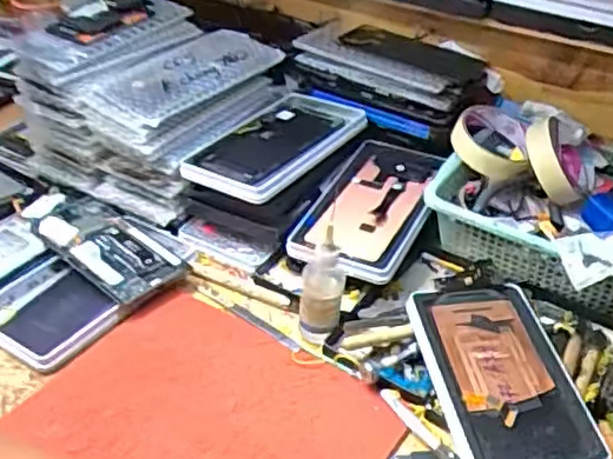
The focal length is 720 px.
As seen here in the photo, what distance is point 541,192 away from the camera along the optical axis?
717mm

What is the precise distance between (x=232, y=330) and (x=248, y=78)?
250 mm

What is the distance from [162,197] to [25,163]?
17.0 centimetres

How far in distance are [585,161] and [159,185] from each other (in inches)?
16.43

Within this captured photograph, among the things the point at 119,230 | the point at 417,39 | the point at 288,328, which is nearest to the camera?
the point at 288,328

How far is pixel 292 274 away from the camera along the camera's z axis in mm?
659

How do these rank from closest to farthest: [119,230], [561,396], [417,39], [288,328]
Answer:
[561,396] < [288,328] < [119,230] < [417,39]

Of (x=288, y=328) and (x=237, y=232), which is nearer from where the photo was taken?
(x=288, y=328)

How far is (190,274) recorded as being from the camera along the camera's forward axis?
64.6 cm

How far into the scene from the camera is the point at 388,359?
1.857ft

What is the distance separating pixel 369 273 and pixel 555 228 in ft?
0.593

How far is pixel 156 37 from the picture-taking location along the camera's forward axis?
70.2 centimetres

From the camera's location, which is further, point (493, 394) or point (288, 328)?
point (288, 328)

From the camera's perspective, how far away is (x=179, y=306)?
62.2 centimetres

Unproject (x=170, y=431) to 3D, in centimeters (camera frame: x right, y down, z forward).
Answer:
(-9.7, 14.4, 51.9)

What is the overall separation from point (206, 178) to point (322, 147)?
118 millimetres

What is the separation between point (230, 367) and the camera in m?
0.565

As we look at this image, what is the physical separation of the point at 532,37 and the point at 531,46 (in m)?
0.019

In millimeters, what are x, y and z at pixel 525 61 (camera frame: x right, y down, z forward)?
(215, -165, 700)

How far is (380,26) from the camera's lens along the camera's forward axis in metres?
0.758

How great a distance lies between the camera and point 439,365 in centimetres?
55.5

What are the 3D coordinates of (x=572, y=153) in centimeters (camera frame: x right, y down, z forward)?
(26.3, -7.5, 70.2)

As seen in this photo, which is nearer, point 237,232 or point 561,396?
point 561,396
